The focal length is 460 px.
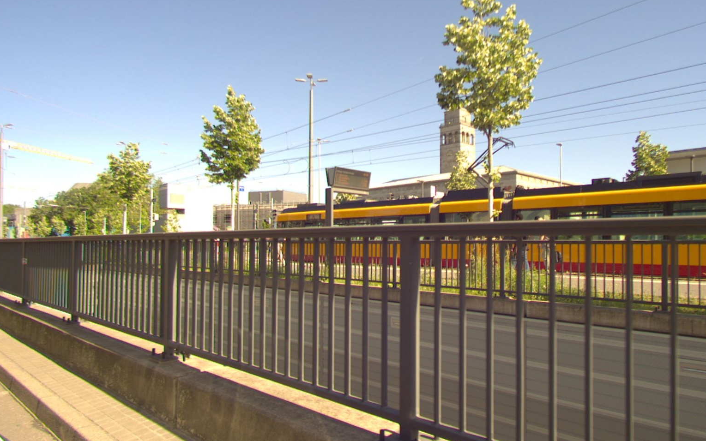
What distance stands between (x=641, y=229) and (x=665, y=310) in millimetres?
5946

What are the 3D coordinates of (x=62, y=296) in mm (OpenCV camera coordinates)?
(-3565, 909, 5867)

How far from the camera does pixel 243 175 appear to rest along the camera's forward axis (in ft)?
54.8

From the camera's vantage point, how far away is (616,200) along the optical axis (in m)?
14.9

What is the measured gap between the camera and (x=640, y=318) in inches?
244

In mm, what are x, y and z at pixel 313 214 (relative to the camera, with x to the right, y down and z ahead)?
(-2167, -314, 25810)

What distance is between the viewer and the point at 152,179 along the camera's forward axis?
2410 centimetres

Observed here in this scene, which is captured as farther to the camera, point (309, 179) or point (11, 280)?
point (309, 179)

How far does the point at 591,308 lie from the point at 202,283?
461 inches

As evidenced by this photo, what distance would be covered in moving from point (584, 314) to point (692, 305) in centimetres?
141

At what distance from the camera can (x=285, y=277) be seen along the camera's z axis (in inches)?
491

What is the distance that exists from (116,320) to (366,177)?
12811 millimetres

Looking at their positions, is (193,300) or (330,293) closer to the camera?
(330,293)

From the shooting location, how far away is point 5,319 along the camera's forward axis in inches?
280

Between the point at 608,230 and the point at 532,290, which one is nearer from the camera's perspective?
the point at 608,230

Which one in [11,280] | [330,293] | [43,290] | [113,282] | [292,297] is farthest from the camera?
[292,297]

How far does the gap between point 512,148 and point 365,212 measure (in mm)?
7596

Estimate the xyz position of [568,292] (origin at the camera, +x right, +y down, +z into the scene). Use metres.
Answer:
(3.83, 1.24, 7.95)

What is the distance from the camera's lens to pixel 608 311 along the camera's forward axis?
6543 mm

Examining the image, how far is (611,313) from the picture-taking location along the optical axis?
6.49 meters

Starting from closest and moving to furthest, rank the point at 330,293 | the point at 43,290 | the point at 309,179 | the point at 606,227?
the point at 606,227 < the point at 43,290 < the point at 330,293 < the point at 309,179

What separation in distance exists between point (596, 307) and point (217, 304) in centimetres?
1070

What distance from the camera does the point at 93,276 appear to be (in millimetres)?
5019
